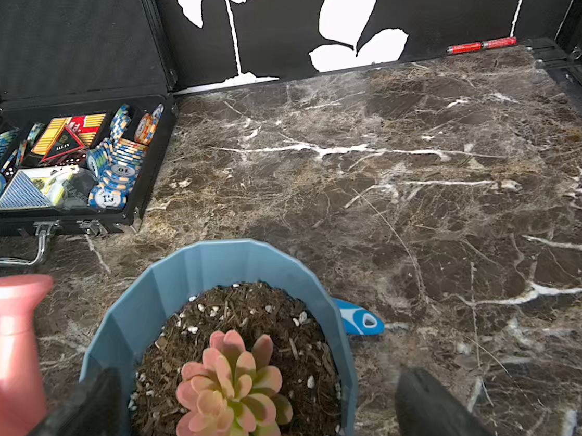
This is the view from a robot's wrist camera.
fingertip distance (the blue pot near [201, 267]) (mm): 132
the pale succulent near [228, 388] lateral displacement from the fingertips (mm; positive means right): -14
forward distance from fingertips along the gripper's pointing direction to the pale succulent near [228, 388] (mm): 55
